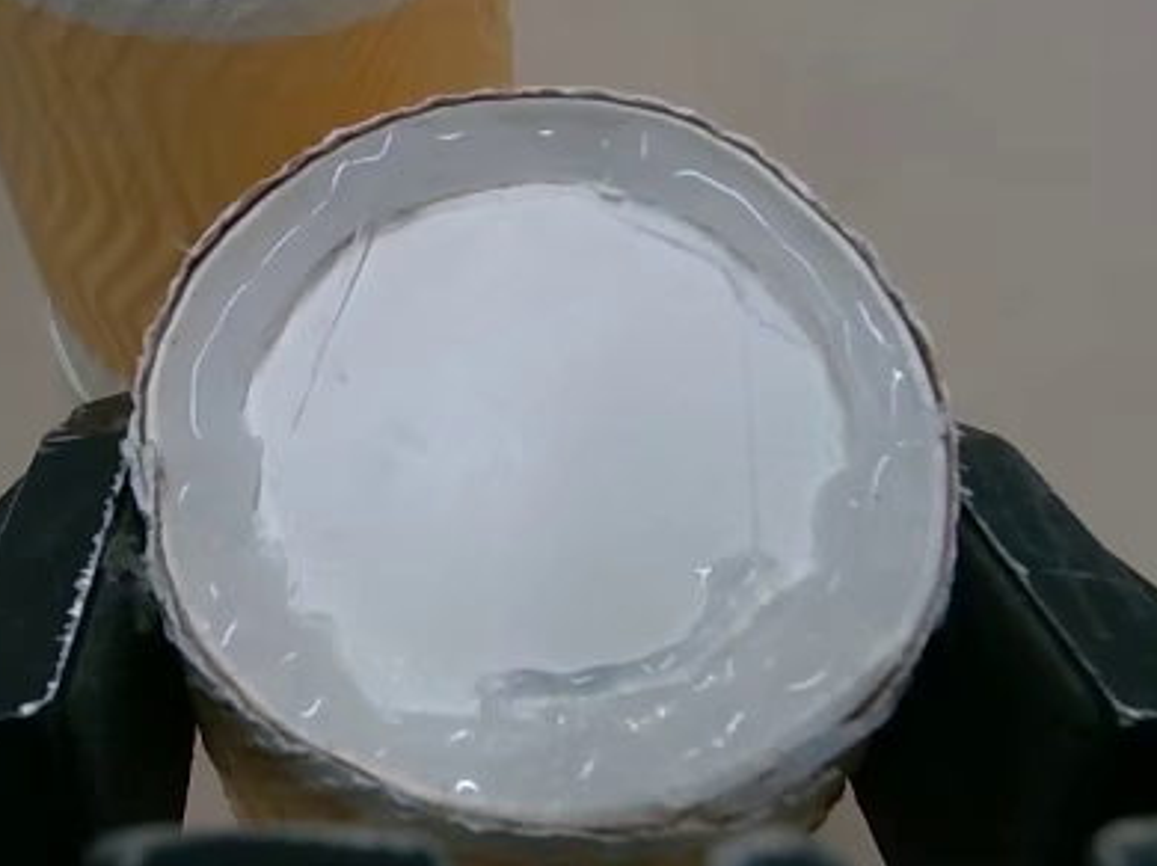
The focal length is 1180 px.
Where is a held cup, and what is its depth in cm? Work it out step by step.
Location: (544, 461)
Opposite edges: (133, 481), (957, 518)
Size in the image = √((957 - 133)² + (518 - 481)²) = 825 px
Real size ≈ 4.7 cm
Distance from the camera = focal length · real size / size in the image = 1180 · 4.7 / 825 = 6.7 cm
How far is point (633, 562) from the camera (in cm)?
6.8
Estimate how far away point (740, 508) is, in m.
0.07
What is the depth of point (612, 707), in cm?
6.3
